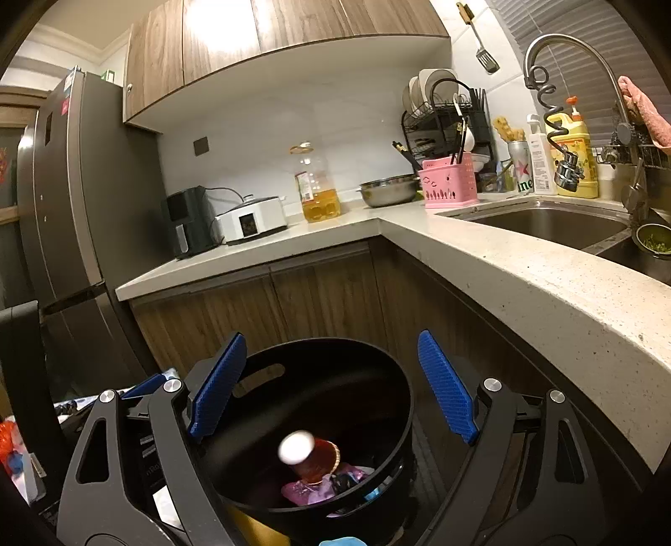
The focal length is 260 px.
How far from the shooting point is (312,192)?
0.99 metres

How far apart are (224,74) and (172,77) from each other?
0.816ft

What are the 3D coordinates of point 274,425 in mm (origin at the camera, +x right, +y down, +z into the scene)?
(-81, 219, 299)

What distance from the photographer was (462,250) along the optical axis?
0.768 feet

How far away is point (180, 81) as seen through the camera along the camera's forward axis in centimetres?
71.0

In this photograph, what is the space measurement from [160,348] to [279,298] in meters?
0.56

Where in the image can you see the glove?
(304,492)

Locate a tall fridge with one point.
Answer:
[71, 210]

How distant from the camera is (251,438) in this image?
0.885 ft

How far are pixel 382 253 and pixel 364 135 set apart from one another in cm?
74.2

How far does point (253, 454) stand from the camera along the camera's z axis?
0.26 metres

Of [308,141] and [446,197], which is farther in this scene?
[308,141]

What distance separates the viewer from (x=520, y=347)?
0.19 meters

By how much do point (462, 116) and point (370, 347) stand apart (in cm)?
84.9

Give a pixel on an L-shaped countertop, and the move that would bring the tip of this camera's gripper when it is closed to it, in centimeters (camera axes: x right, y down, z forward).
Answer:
(524, 273), offset (14.1, -3.2, 2.0)

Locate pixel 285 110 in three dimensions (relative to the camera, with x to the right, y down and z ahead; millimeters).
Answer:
(-235, -784, 1091)

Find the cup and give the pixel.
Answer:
(313, 460)

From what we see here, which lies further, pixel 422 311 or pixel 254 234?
pixel 254 234

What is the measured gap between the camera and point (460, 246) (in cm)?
24.7

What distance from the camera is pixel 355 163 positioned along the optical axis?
46.14 inches

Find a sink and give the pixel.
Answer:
[545,222]

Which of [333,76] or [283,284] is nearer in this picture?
[283,284]
